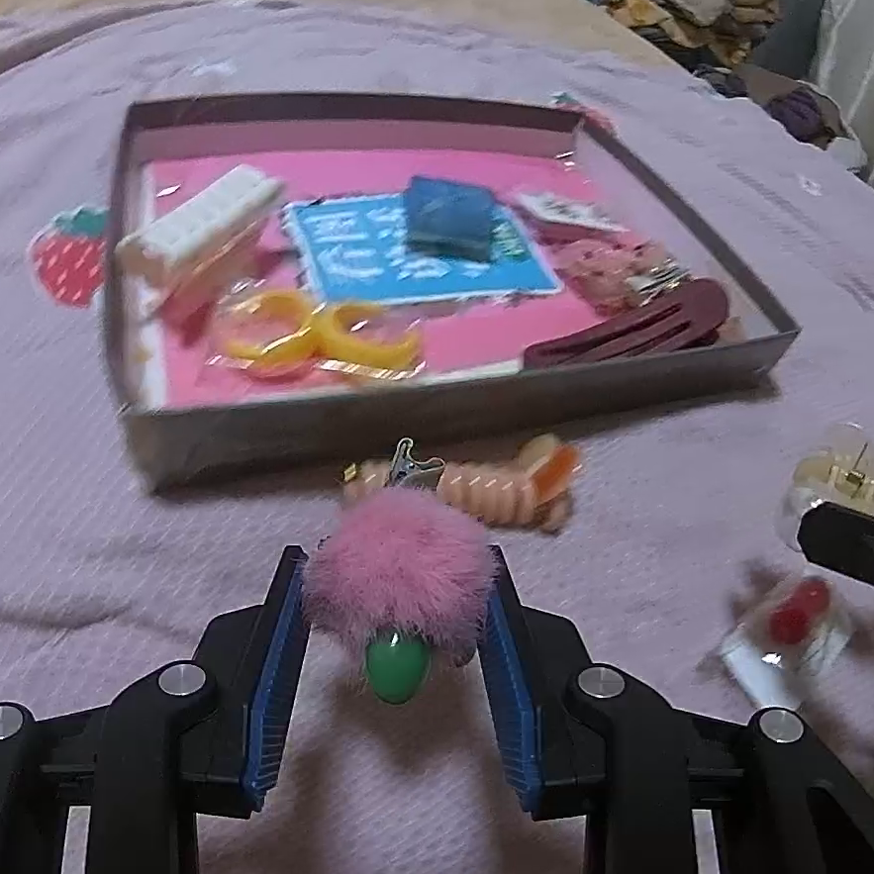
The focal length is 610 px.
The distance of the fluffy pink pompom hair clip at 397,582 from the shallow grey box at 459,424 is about 113 millimeters.
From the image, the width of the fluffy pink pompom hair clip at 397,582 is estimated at 32 millimeters.
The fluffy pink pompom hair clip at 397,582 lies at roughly 98 millimeters from the camera.
